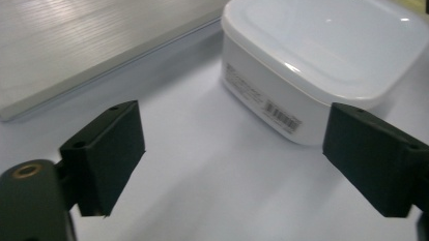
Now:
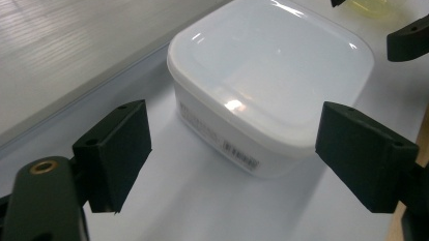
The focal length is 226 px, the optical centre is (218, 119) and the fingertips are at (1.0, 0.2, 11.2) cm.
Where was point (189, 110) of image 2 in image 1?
[235, 70]
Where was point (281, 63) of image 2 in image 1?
[331, 32]
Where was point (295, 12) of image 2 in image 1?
out of view
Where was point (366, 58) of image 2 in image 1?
[420, 31]
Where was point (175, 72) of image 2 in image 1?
[228, 28]
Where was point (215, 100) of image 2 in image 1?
[265, 52]
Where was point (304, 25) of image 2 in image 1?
[356, 1]
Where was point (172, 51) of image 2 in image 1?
[227, 9]
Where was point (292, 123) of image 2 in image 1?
[341, 79]
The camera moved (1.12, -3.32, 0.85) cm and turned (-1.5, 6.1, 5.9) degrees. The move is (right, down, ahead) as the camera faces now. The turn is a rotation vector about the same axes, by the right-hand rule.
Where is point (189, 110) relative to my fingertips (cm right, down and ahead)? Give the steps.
In image 1: (235, 70)
Lens distortion: small
Corrected for the turn = (235, 70) rotated by (1.5, -6.1, -5.9) degrees = (206, 64)
Parallax in y = 64 − 110 = -46 px
Pixels from centre = 64 − 119 = -55 px
Depth = (focal length × move down − pixels from centre × move ahead) / parallax = (226 × (-3.32) − (-55) × 0.85) / (-46) = (-750.32 − (-46.75)) / (-46) = -703.57 / (-46) = 15.3 cm
Right of the camera = (x − centre x) × depth / focal length = (189 − 218) × 15.3 / 226 = -2.0 cm
Down from the camera = (y − centre y) × depth / focal length = (110 − 119) × 15.3 / 226 = -0.6 cm
Offset = (right, down, depth) − fingertips = (-2.0, -0.6, 15.3) − (1.0, 0.2, 11.2) = (-3.0, -0.8, 4.1) cm
Would the fingertips close on that exact spot? no
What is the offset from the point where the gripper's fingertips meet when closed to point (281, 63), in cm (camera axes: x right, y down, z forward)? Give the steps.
In image 1: (331, 32)
Lens distortion: small
Corrected for the turn = (331, 32) rotated by (1.5, -6.1, -5.9) degrees = (294, 19)
Parallax in y = 19 − 63 = -44 px
Pixels from centre = 19 − 119 = -100 px
Depth = (focal length × move down − pixels from centre × move ahead) / parallax = (226 × (-3.32) − (-100) × 0.85) / (-44) = (-750.32 − (-85)) / (-44) = -665.32 / (-44) = 15.1 cm
Right of the camera = (x − centre x) × depth / focal length = (281 − 218) × 15.1 / 226 = 4.2 cm
Down from the camera = (y − centre y) × depth / focal length = (63 − 119) × 15.1 / 226 = -3.7 cm
Offset = (right, down, depth) − fingertips = (4.2, -3.7, 15.1) − (1.0, 0.2, 11.2) = (3.2, -3.9, 3.9) cm
Would the fingertips close on that exact spot? no
